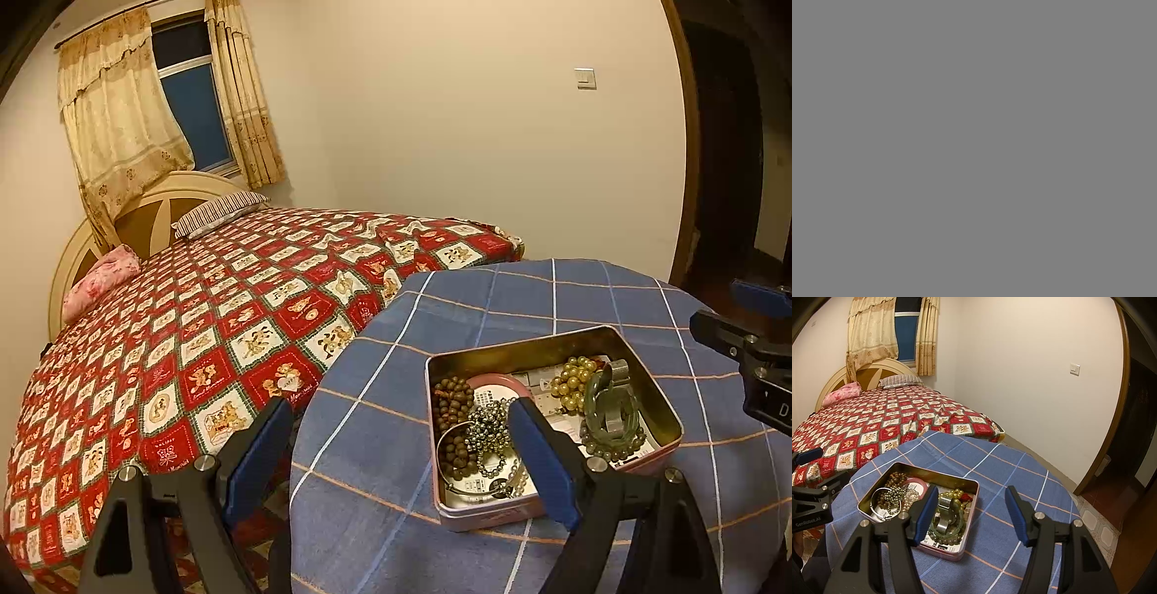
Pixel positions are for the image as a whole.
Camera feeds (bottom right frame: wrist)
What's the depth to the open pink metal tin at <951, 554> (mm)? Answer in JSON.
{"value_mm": 151}
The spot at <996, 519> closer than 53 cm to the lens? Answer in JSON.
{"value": true}
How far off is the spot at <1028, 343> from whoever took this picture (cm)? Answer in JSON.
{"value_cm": 102.1}
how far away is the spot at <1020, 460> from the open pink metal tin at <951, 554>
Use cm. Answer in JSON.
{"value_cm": 33.4}
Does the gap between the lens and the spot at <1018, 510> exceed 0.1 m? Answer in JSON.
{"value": false}
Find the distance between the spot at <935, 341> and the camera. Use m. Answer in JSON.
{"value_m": 1.715}
